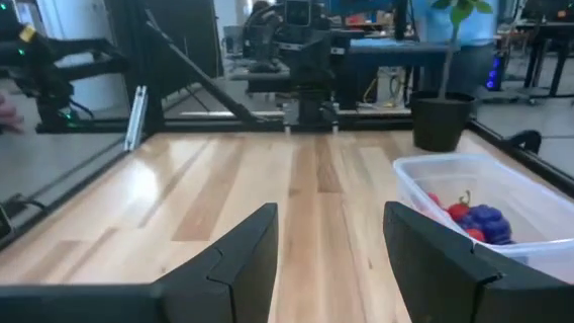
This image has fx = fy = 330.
Input: What's the 3D distance the surface at (43, 225) to the surface at (108, 146)? Round it.
Output: 30 cm.
Input: Checking: how far is the surface at (19, 49) from my camera right now? Round it.
Output: 68 cm.
Input: Give me the range from the camera to the surface at (184, 8). Round it.
Output: 457 cm.
Input: Now find how far the surface at (19, 49) is from the surface at (184, 8). Round it.
Output: 442 cm.
Input: Guess how far the surface at (108, 146) is from the lens. Round it.
Output: 70 cm.
Input: Which of these two is further from the camera: the surface at (245, 302), the surface at (10, 16)?
Output: The surface at (10, 16).
